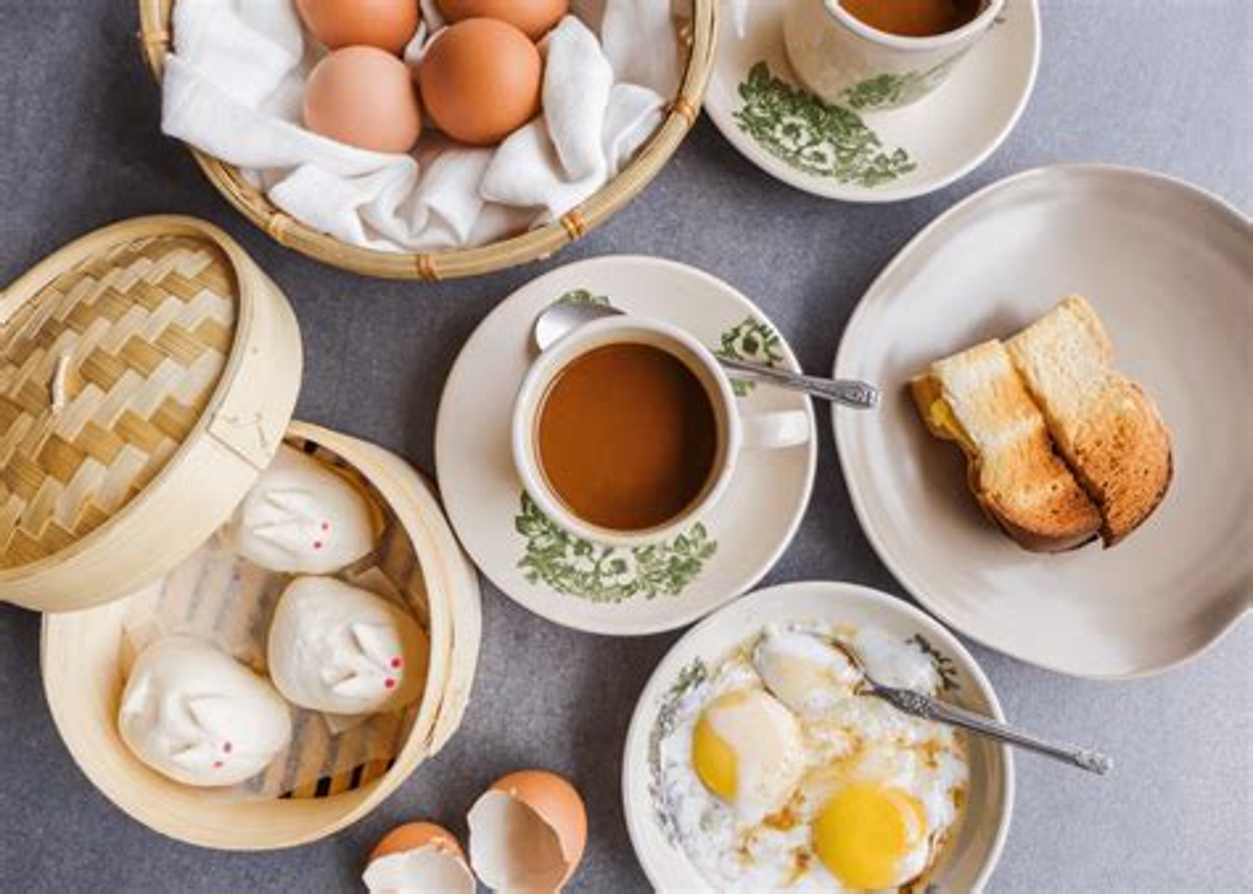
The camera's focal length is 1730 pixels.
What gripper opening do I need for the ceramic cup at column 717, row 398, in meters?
0.081 m

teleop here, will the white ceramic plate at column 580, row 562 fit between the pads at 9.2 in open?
Yes

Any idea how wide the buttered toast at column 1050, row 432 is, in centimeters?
9.5 cm

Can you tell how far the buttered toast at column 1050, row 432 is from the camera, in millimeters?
688 mm

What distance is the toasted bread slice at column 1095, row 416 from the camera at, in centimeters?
68.1 cm

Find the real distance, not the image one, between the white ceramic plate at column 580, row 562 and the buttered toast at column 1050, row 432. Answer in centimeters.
19.3 cm

